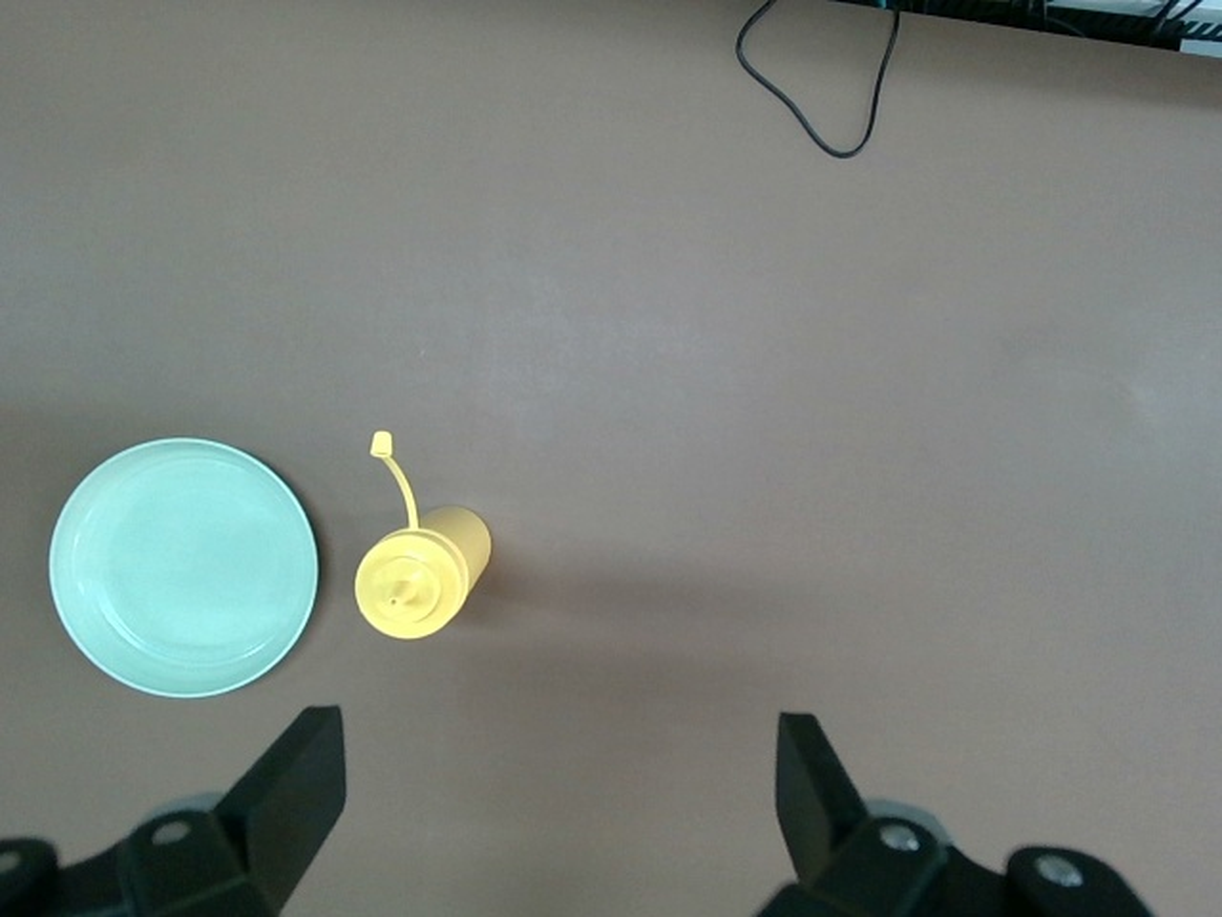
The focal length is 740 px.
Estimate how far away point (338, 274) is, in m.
0.579
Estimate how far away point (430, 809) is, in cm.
59.7
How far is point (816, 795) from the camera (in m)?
0.118
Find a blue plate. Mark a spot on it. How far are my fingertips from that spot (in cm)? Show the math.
Where the fingertips would meet: pixel (567, 731), depth ≈ 16.4 cm
Blue plate: pixel (184, 554), depth ≈ 57.4 cm
Ahead = object depth − fingertip depth = 57.4 − 16.4 = 41.0 cm
Right of the fingertips ≈ -32.7 cm
Down from the fingertips ≈ 1.3 cm
Total distance = √(ahead² + right² + down²) = √(41.0² + (-32.7)² + 1.3²) = 52.5 cm
